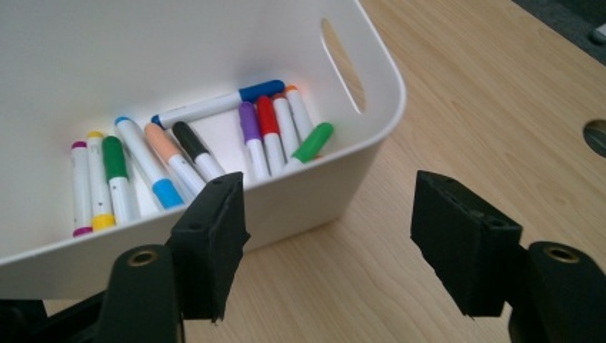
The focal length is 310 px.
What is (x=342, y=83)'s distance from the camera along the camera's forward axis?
228 millimetres

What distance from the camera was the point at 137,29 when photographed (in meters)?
0.241

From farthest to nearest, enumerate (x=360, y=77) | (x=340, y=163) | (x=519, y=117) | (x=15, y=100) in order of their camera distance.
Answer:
(x=519, y=117)
(x=15, y=100)
(x=360, y=77)
(x=340, y=163)

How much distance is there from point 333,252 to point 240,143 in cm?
13.4

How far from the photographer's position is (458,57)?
35.9cm

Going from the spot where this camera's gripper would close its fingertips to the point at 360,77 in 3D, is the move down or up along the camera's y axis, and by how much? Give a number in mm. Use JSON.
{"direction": "up", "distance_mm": 66}

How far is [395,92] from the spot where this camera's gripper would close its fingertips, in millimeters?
76

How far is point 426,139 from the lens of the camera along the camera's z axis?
31.1cm

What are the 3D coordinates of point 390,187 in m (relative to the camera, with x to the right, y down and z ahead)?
(0.082, 0.015, 0.289)

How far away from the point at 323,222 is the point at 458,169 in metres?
0.144

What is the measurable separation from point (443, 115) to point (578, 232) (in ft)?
0.516

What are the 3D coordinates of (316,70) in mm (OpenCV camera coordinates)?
(12, -88, 270)

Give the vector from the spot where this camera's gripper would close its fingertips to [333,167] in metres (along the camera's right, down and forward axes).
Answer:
(0.006, -0.008, 0.038)

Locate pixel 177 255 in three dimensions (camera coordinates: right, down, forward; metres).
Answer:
(-0.028, 0.019, 0.070)

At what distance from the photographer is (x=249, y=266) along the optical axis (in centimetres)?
25.7

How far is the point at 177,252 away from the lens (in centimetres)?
7.0

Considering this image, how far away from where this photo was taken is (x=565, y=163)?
0.993 ft

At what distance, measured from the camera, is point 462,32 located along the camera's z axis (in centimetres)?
37.6

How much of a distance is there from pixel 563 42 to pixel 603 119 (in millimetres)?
111

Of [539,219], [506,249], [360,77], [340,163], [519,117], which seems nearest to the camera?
[506,249]

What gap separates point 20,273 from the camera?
0.131 meters

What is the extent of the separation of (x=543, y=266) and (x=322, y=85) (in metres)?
0.227

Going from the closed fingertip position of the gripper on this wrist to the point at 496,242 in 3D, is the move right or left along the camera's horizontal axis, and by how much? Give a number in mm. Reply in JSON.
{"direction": "right", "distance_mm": 35}

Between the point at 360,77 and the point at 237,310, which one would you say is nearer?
the point at 360,77

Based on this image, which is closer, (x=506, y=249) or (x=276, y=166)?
(x=506, y=249)

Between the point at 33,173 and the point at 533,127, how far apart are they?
0.459m

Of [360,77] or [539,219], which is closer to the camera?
[360,77]
